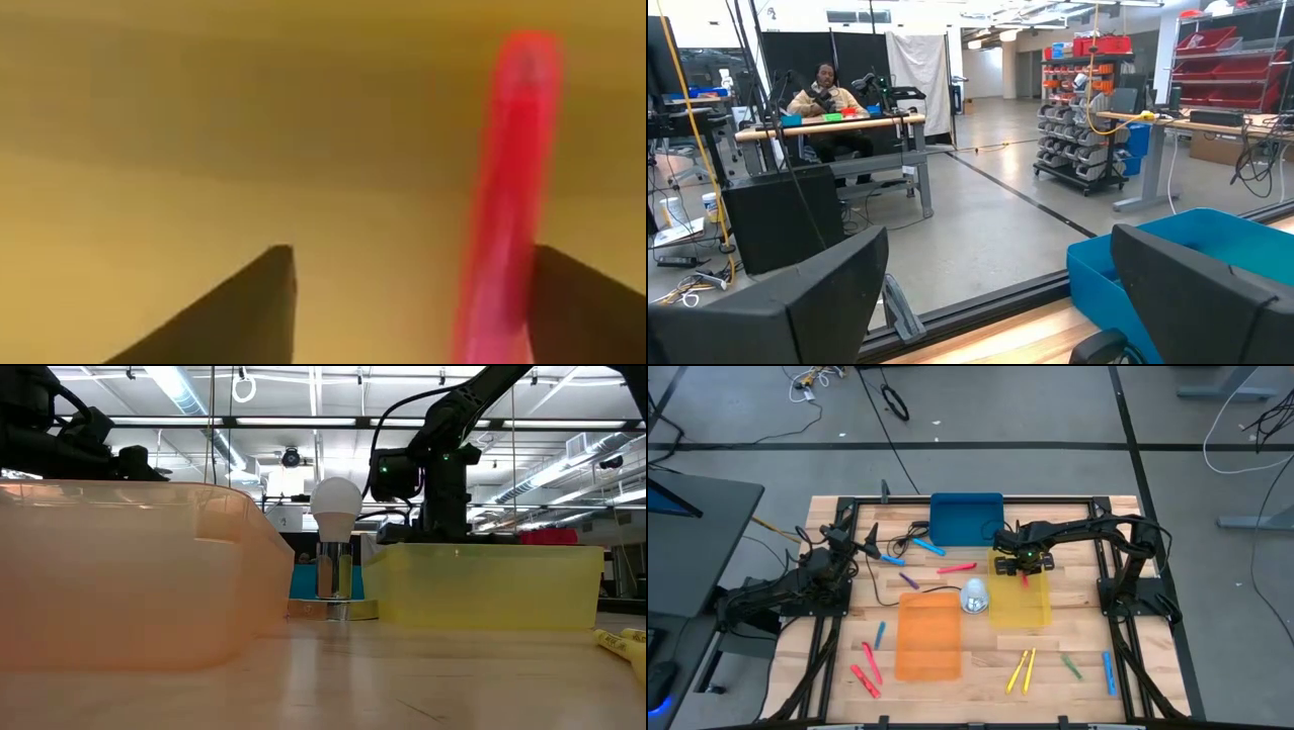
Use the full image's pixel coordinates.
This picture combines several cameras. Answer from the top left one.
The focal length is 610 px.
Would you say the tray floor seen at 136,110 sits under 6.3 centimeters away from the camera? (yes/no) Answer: No
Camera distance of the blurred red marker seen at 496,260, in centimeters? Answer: 11.4 centimeters
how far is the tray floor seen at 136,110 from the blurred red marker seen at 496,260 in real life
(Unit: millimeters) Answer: 74 millimeters
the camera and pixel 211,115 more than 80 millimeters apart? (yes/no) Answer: Yes
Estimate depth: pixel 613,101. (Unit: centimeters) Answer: 10.6 centimeters
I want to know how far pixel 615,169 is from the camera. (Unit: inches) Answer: 4.4 inches
